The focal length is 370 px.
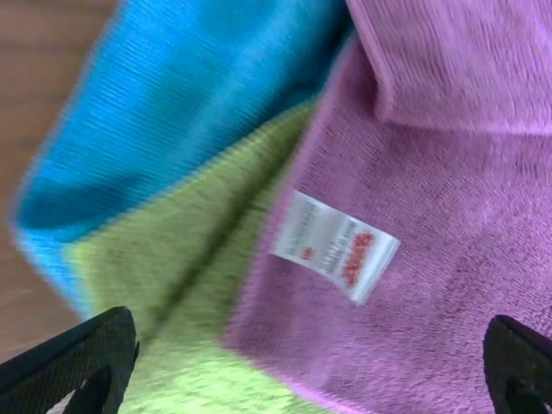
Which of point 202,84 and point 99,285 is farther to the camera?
point 202,84

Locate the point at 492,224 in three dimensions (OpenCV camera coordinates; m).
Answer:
(0.082, 0.007, 0.135)

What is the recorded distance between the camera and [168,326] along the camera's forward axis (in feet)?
0.380

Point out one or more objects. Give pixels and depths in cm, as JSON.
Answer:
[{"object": "cloth", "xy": [495, 173], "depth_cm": 13.6}]

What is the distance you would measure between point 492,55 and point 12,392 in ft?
0.536

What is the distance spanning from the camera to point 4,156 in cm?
14.2

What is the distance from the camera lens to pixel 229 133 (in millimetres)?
132

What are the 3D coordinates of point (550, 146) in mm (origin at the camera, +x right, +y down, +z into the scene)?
(109, -24, 139)

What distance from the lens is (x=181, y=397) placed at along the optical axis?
117 millimetres

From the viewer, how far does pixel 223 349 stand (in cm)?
11.6

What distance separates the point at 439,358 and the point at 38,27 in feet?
0.636

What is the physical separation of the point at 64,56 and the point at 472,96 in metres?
0.153

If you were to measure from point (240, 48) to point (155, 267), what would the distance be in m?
0.083

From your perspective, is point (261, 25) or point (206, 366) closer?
point (206, 366)

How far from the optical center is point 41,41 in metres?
0.147

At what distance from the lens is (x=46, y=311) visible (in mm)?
139

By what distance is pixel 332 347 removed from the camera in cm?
12.3

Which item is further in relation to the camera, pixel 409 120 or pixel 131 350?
pixel 409 120
